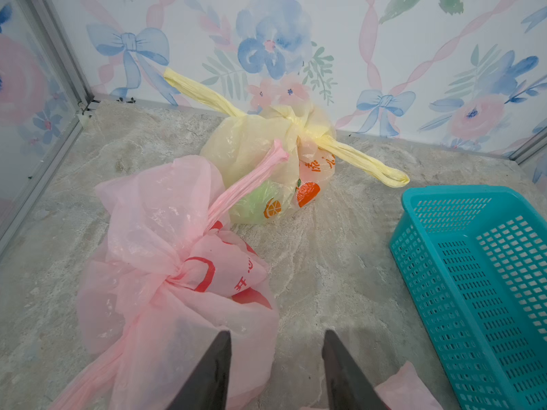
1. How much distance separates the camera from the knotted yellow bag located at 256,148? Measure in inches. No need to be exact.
12 in.
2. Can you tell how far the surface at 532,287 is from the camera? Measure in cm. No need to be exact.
37 cm.
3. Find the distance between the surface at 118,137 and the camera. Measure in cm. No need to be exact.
44 cm.
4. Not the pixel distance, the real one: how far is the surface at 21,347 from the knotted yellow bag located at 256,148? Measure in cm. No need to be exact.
34 cm.
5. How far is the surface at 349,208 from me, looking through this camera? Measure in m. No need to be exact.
0.44 m.
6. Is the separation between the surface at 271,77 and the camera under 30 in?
Yes.
